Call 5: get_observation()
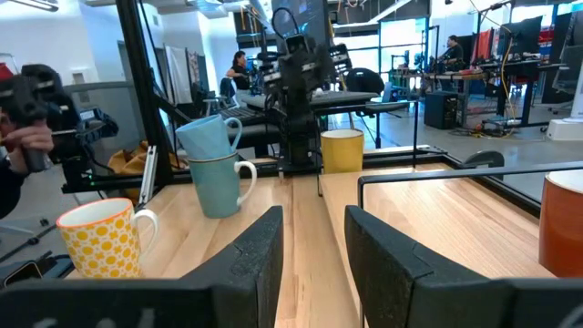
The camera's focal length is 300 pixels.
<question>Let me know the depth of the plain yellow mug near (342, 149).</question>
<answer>approximately 0.65 meters</answer>
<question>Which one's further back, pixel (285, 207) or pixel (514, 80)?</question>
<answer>pixel (514, 80)</answer>
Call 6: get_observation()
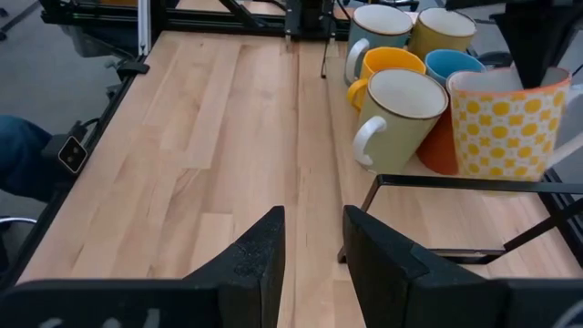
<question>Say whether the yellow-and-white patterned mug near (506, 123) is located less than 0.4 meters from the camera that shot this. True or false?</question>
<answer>true</answer>
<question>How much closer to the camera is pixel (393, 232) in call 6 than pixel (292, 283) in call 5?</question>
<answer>0.30 meters</answer>
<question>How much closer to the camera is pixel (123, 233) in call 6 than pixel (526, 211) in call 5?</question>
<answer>0.09 meters</answer>
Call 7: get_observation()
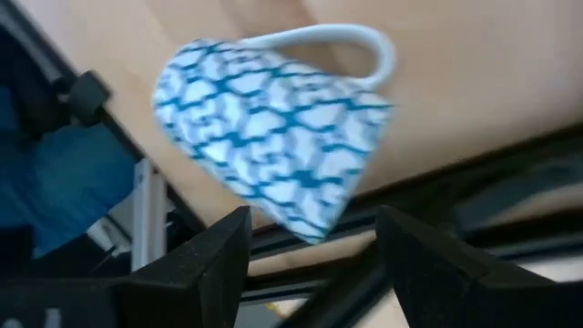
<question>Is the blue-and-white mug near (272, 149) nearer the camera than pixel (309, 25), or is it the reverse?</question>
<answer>the blue-and-white mug near (272, 149)</answer>
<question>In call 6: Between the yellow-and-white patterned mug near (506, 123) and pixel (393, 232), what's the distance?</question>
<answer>approximately 0.25 meters</answer>
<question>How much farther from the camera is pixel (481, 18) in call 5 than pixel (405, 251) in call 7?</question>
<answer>4.38 meters</answer>
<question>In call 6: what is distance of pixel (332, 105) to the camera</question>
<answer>approximately 0.52 meters</answer>
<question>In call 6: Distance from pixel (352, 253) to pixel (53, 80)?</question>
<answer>approximately 2.27 meters</answer>
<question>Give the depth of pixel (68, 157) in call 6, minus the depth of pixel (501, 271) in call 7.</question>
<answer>0.37 meters</answer>
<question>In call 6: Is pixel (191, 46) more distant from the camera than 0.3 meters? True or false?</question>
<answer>true</answer>
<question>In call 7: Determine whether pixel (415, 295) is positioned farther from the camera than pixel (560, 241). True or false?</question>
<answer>false</answer>
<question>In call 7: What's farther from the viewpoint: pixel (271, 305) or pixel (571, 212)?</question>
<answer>pixel (271, 305)</answer>
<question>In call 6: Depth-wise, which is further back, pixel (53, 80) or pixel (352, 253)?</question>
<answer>pixel (53, 80)</answer>
